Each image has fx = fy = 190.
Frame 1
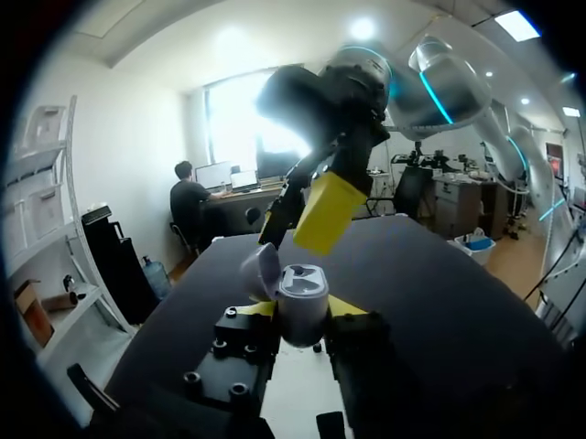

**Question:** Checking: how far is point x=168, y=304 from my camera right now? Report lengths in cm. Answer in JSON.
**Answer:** {"answer_cm": 29.7}

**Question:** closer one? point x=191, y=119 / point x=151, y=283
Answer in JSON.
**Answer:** {"answer": "point x=151, y=283"}

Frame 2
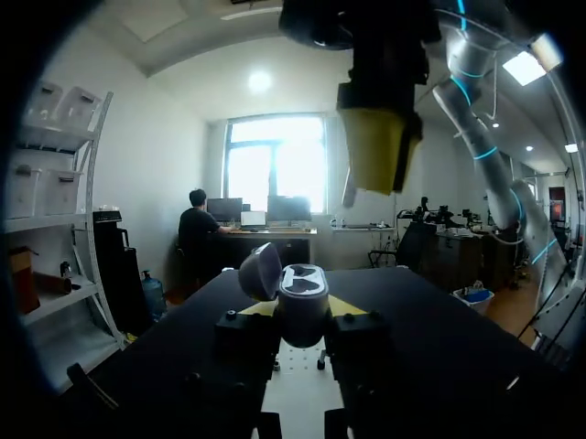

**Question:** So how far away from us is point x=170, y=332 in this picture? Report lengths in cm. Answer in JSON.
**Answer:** {"answer_cm": 25.0}

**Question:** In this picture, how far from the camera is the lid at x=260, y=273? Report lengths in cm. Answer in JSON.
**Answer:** {"answer_cm": 9.3}

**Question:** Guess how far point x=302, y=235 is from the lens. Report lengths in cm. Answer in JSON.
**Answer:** {"answer_cm": 205.4}

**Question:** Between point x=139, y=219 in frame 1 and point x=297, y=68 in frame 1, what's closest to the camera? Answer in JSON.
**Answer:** {"answer": "point x=297, y=68 in frame 1"}

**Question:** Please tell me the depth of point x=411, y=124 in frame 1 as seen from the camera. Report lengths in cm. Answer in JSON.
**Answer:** {"answer_cm": 22.4}

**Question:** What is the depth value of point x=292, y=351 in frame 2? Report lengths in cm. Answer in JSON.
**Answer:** {"answer_cm": 24.1}

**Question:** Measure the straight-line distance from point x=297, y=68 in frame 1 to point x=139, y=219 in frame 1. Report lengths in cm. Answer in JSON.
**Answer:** {"answer_cm": 217.3}

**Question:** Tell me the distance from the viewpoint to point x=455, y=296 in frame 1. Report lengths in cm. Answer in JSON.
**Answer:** {"answer_cm": 21.9}

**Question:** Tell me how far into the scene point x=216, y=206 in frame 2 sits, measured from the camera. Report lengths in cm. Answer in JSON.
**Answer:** {"answer_cm": 255.6}

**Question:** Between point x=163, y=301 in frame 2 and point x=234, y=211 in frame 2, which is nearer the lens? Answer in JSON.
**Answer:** {"answer": "point x=163, y=301 in frame 2"}

